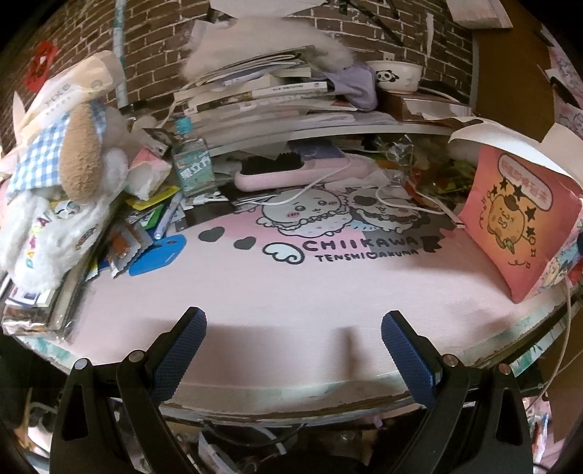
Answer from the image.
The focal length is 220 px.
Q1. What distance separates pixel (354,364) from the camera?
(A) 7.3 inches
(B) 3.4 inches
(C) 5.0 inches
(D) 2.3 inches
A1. (C) 5.0 inches

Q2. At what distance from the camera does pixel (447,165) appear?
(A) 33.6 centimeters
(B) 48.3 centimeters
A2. (A) 33.6 centimeters

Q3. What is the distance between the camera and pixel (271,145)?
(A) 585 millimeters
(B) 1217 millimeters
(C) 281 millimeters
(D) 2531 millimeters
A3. (C) 281 millimeters

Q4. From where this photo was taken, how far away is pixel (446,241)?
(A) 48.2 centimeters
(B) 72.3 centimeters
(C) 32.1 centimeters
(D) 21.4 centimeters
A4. (D) 21.4 centimeters

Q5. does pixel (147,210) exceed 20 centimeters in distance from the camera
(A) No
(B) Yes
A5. (B) Yes

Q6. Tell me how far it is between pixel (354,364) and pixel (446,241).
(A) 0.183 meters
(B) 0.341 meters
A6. (A) 0.183 meters

